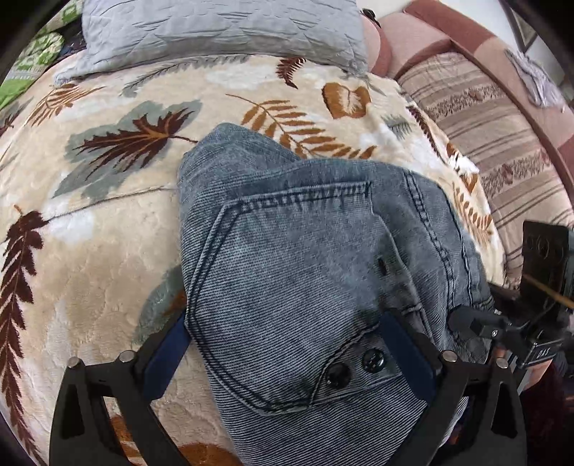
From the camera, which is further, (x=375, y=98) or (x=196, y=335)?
(x=375, y=98)

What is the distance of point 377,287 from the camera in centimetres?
11.2

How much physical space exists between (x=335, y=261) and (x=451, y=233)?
0.362 ft

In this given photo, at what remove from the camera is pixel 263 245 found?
0.100 metres

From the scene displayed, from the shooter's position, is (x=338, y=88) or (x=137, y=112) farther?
(x=338, y=88)

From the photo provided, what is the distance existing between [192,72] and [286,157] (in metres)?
0.250

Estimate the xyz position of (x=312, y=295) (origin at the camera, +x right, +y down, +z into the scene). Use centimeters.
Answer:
(1.3, 2.3, 10.2)

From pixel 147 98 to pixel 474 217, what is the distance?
21.55 inches

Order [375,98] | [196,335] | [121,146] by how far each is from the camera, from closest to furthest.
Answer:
[196,335] → [121,146] → [375,98]

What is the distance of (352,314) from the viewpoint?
10.4cm

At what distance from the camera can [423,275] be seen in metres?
0.112

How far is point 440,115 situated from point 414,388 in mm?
690

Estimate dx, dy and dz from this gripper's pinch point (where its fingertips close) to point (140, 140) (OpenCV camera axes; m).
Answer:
(-0.127, -0.127, 0.014)

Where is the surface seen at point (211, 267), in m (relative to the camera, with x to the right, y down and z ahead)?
(-0.033, 0.009, 0.092)

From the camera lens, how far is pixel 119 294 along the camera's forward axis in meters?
0.097

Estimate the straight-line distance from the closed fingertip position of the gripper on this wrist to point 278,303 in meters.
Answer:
0.036

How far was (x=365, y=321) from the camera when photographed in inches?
4.10

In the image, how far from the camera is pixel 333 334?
0.323 ft

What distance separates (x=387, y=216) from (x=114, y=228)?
17.6 centimetres

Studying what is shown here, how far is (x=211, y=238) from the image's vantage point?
94 mm

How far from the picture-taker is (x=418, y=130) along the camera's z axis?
0.375 metres

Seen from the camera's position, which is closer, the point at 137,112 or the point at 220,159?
the point at 220,159

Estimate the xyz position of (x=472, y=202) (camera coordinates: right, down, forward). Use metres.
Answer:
(0.396, -0.094, 0.334)

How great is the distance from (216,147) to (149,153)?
0.082 meters

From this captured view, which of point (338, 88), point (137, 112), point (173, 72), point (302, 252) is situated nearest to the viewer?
point (302, 252)

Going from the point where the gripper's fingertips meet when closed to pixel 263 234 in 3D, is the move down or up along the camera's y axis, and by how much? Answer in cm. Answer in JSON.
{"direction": "up", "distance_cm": 4.0}

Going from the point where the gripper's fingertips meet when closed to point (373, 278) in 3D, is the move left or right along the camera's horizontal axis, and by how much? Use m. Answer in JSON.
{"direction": "right", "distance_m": 0.048}
